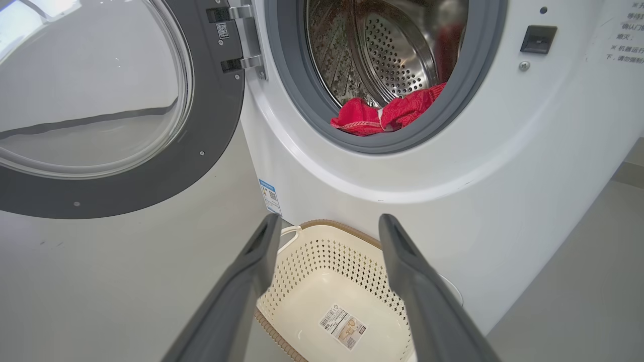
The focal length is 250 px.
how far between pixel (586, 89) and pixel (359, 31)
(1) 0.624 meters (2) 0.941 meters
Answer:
1
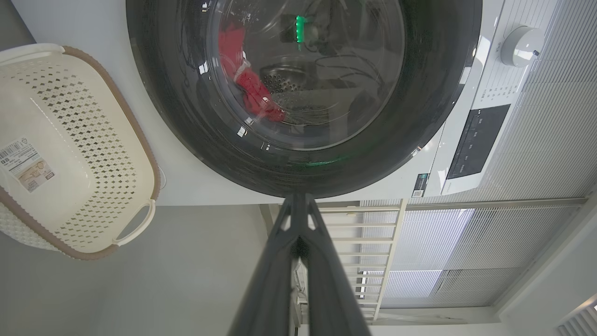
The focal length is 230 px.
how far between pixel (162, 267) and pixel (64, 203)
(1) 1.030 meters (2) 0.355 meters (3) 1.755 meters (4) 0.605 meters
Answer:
2
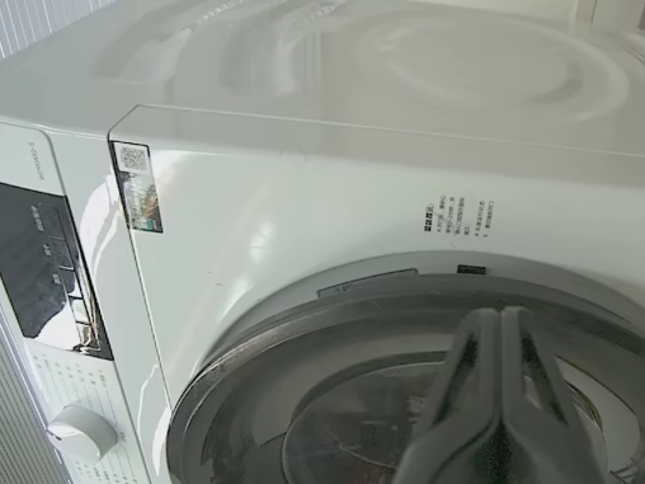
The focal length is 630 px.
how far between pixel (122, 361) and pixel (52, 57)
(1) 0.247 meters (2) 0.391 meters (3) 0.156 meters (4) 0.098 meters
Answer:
1
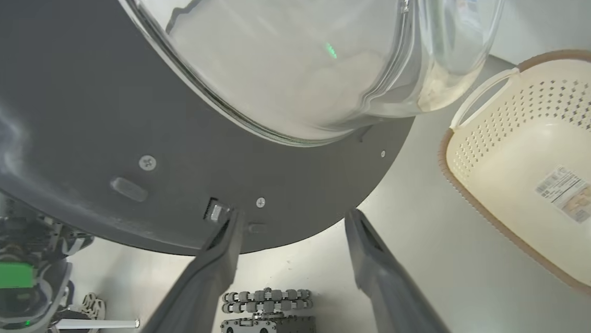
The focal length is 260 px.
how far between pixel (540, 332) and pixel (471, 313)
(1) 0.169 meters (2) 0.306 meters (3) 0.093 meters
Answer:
3
